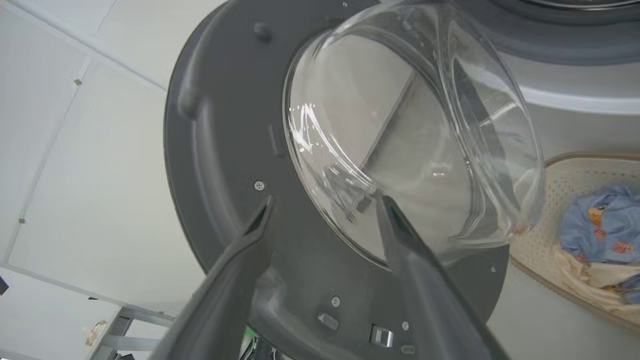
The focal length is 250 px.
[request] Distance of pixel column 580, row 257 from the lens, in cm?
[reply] In camera coordinates, pixel column 580, row 257 has a depth of 40 cm.
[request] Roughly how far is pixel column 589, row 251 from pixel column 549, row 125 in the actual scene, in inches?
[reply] The actual distance between pixel column 589, row 251 and pixel column 549, row 125 is close to 9 in.
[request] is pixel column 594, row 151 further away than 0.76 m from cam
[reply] no
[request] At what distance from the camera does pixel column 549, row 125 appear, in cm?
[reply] The camera sees pixel column 549, row 125 at a depth of 40 cm.
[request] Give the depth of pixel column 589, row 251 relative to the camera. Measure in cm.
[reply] The z-distance from the camera to pixel column 589, row 251 is 39 cm.
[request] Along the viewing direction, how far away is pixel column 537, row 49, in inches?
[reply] Looking through the camera, pixel column 537, row 49 is about 12 in away.
